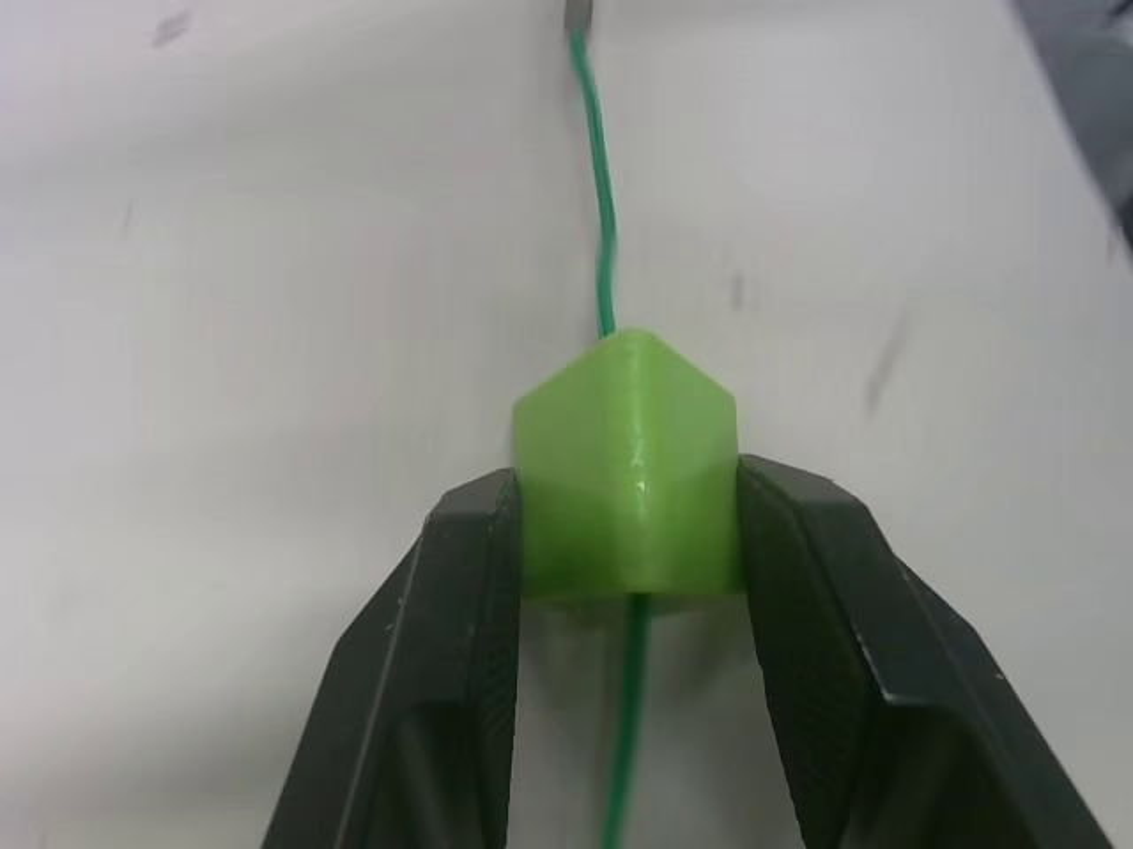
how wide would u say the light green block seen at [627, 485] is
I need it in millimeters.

30

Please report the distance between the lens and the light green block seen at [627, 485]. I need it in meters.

0.080

